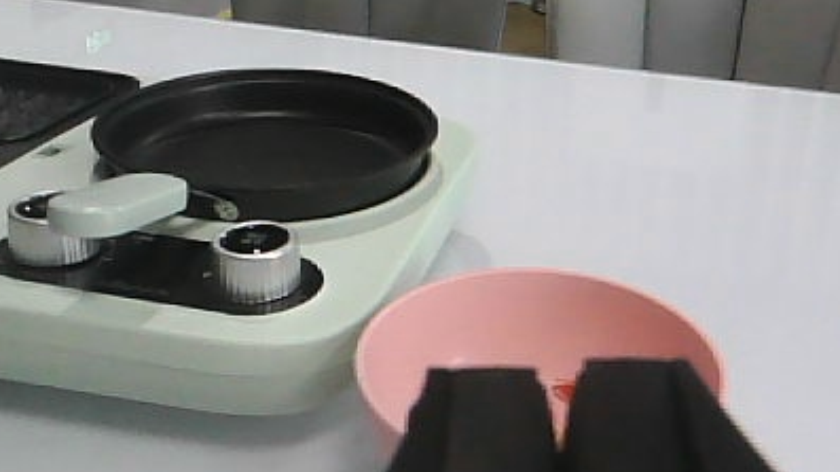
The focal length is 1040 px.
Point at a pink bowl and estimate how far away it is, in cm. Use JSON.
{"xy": [549, 320], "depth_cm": 42.7}
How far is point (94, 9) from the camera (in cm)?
95.2
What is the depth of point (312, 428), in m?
0.417
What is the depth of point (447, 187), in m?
0.504
